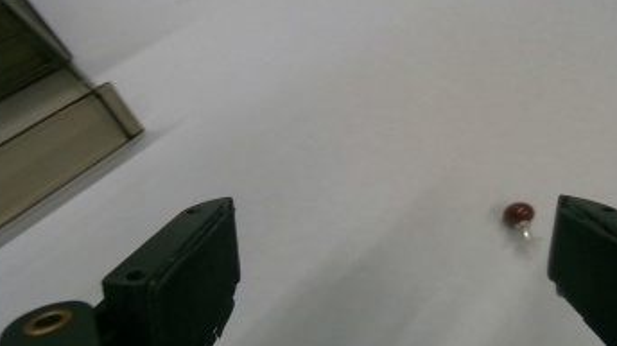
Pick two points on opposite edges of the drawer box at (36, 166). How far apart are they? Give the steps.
Actual size ≈ 2.5 cm
Edges: (16, 136), (53, 193)
Size in pixels = √((53 − 16)² + (193 − 136)²) = 68 px
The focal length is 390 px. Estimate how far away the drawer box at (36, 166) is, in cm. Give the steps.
Distance = focal length × actual size / size in pixels = 390 × 2.5 / 68 = 14.3 cm
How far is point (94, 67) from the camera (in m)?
0.19
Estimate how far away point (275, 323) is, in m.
0.13
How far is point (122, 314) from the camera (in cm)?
6.2
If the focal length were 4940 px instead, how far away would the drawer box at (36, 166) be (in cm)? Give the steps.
Distance = focal length × actual size / size in pixels = 4940 × 2.5 / 68 = 181.6 cm
